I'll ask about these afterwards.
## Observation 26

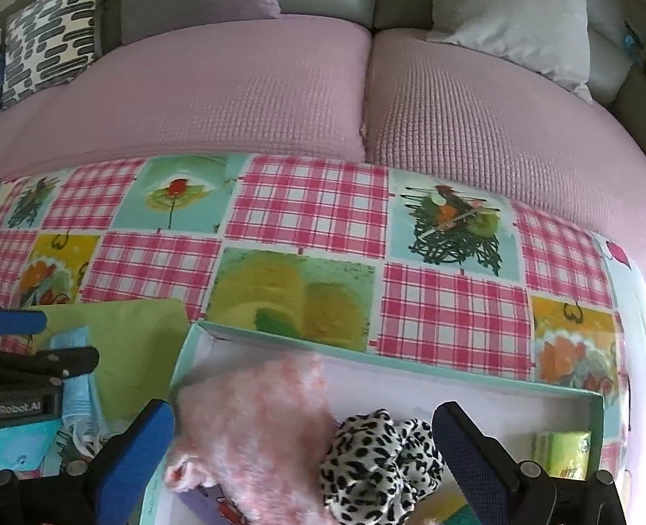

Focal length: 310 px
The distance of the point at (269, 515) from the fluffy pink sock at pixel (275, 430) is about 4.4 cm.
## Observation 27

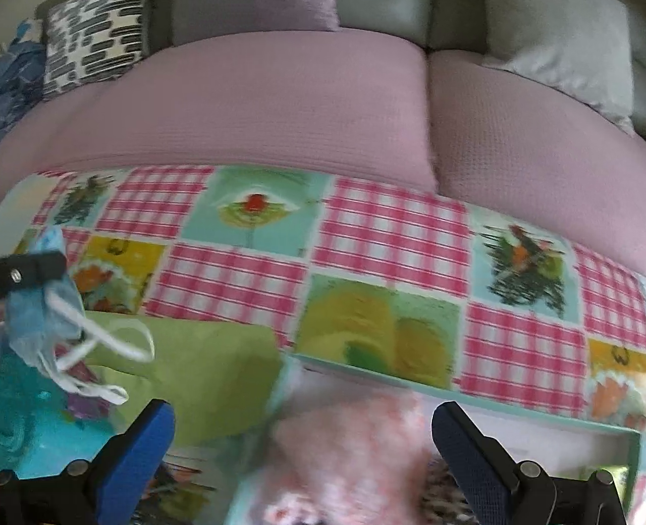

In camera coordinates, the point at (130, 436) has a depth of 7.0 cm.
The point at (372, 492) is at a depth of 10.6 cm.
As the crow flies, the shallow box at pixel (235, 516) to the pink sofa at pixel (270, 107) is 41.4 cm.
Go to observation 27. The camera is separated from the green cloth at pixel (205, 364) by 19.4 cm.
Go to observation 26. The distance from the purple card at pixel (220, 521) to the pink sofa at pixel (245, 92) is 42.7 cm.
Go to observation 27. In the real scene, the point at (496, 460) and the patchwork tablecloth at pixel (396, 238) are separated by 19.1 cm, point to point.
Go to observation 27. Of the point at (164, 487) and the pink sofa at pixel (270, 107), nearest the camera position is the point at (164, 487).
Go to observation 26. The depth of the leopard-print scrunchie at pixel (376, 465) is 9.9 cm.
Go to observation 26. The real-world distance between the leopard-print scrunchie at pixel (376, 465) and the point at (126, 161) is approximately 35.6 cm.
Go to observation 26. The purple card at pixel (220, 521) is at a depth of 12.4 cm.
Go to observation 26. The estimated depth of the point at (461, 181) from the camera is 29.3 cm.
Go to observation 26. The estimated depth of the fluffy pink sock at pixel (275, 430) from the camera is 11.9 cm.
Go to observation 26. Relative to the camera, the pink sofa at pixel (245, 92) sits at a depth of 34.3 cm.
